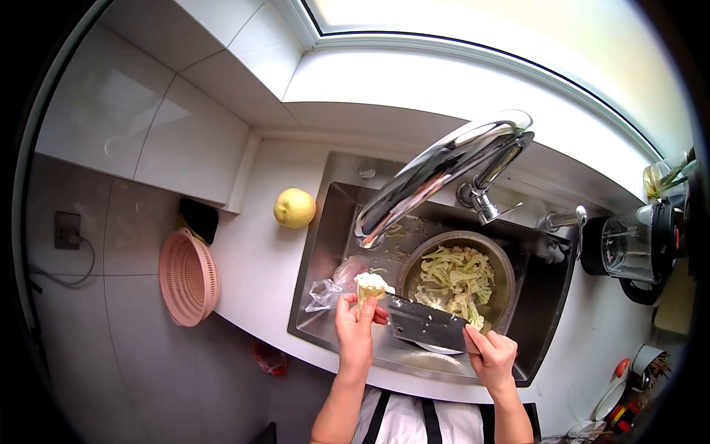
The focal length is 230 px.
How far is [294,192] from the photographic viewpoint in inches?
18.52

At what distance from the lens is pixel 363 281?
354 mm

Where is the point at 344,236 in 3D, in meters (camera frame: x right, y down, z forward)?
(-0.033, 0.038, 0.707)

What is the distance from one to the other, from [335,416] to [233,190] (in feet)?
1.871

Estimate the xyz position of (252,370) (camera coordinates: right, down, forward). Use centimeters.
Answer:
(-62.1, 88.5, 106.0)

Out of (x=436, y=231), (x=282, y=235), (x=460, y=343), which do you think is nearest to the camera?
(x=460, y=343)

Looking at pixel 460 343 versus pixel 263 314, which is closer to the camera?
pixel 460 343

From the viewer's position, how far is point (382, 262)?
676mm

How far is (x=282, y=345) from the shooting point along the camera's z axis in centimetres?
50.6

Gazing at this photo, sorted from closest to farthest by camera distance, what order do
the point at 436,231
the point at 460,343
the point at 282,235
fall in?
the point at 460,343
the point at 282,235
the point at 436,231

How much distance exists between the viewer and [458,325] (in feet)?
1.105

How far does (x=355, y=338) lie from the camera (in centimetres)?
31.4

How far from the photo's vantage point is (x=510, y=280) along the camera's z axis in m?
0.486

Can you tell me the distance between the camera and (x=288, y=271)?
20.59 inches

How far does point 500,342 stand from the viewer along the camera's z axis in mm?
275

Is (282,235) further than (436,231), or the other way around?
(436,231)

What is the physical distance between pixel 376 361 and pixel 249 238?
0.448 meters

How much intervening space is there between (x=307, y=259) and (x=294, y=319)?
154 millimetres

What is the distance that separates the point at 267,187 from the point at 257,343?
95.2cm

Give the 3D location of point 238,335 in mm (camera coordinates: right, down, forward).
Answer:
(-600, 573, 959)

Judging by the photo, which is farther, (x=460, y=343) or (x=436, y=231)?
(x=436, y=231)

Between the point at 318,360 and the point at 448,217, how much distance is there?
539 millimetres

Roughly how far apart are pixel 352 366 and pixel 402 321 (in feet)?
0.355
